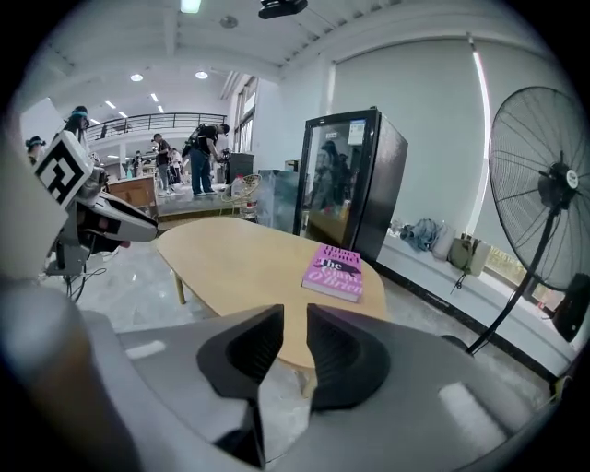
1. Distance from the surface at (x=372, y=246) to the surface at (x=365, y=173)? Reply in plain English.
Around 44 cm, point to point.
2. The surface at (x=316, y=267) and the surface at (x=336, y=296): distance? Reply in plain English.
It comes to 10 cm.
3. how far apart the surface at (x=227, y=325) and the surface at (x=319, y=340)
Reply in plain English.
My estimate is 7 cm.
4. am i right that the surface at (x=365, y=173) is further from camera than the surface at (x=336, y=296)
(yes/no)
yes
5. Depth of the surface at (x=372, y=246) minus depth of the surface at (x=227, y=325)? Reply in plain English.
68 cm.
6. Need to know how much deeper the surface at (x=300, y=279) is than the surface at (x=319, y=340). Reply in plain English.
About 31 cm.
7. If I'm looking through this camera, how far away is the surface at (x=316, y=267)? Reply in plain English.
It's roughly 41 cm from the lens.
